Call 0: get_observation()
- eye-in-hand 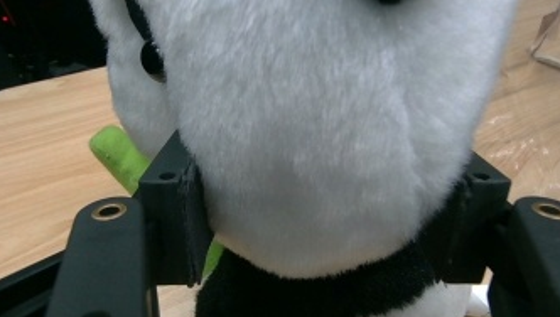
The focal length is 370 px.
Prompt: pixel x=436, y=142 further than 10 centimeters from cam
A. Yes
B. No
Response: B.

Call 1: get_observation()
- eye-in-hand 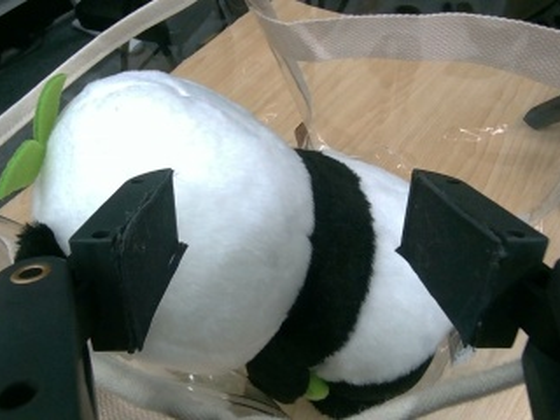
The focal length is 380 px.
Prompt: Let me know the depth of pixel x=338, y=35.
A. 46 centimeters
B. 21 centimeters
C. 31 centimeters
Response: B.

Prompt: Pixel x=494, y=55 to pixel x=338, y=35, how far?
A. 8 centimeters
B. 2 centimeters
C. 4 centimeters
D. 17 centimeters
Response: A.

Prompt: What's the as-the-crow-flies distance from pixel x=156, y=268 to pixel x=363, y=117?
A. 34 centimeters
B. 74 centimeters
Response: A.

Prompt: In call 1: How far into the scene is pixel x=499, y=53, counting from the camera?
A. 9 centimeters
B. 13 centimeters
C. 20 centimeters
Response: C.

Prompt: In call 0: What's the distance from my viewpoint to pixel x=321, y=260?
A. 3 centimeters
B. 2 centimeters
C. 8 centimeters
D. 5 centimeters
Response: C.

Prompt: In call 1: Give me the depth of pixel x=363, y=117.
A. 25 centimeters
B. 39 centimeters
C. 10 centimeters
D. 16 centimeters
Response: B.

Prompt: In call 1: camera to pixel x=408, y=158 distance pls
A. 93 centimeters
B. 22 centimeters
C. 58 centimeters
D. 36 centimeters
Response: D.

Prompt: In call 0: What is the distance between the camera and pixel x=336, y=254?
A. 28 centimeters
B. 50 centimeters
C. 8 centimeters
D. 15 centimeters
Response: C.

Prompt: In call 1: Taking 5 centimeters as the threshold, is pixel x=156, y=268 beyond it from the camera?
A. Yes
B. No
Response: A.

